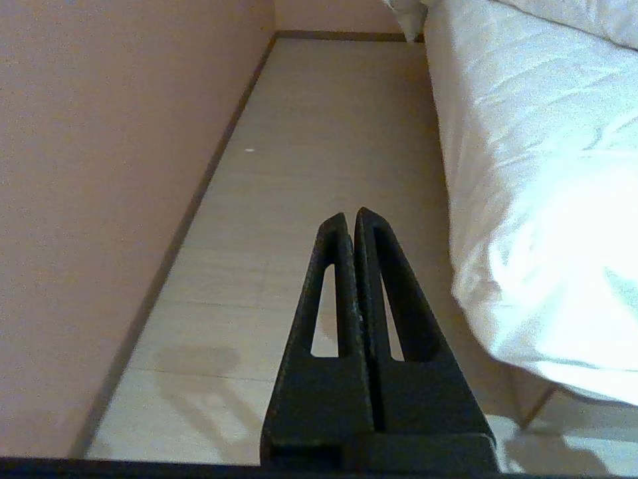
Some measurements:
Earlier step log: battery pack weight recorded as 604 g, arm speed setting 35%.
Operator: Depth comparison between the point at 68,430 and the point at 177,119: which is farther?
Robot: The more distant is the point at 177,119.
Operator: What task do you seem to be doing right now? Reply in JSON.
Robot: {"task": "unclear", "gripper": "closed, with nothing visibly held", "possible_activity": "moving or looking along the gap beside the bed"}
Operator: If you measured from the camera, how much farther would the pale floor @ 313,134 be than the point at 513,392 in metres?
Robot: Approximately 0.752 m.
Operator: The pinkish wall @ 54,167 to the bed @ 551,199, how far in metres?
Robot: Roughly 0.753 m in a straight line.
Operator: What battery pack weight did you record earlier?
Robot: 604 g
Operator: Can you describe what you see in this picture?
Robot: My closed black gripper points down a narrow strip of pale floor between a pinkish wall and a bed with white quilted bedding.
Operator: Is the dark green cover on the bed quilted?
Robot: It looks quilted, but it's white, not dark green.
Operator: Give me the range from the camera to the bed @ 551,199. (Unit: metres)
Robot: 0.538 m, roughly.
